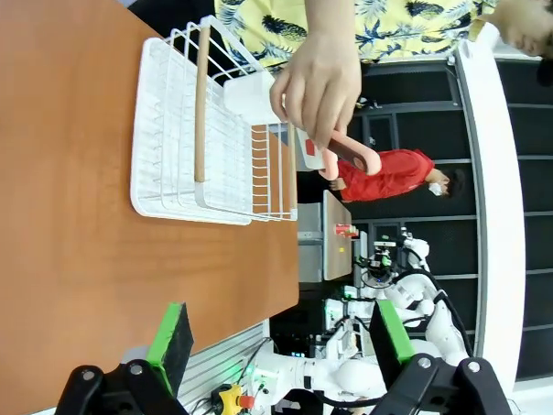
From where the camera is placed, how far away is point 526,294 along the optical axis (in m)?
3.371

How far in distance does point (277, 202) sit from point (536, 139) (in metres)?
4.507

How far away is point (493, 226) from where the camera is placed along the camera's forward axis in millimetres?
3659

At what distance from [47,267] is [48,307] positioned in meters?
0.049

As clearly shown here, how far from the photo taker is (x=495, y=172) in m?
3.731

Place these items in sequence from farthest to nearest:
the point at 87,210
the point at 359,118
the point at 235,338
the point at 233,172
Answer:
the point at 359,118, the point at 235,338, the point at 233,172, the point at 87,210

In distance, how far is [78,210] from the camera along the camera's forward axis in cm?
38.4

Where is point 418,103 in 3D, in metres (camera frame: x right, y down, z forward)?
(2.302, -1.690, 4.883)

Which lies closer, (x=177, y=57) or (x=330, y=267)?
(x=177, y=57)

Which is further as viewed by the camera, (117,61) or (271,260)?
(271,260)

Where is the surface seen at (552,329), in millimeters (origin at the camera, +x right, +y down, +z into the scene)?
(3706, 1595, 3111)

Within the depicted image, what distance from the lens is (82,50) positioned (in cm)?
38.0

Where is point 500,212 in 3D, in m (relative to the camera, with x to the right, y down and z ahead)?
(2.904, 0.050, 3.635)

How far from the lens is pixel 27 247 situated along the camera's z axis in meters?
0.303

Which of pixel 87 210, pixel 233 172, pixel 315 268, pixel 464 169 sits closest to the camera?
pixel 87 210

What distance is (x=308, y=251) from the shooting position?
2.833m

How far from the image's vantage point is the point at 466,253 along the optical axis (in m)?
4.122

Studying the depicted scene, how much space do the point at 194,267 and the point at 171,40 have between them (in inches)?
17.13

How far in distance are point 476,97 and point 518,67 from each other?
1.041 meters

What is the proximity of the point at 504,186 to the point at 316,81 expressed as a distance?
4.420m

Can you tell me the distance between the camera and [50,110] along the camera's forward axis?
339 millimetres

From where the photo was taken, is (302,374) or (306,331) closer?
(302,374)

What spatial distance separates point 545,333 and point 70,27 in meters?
5.155
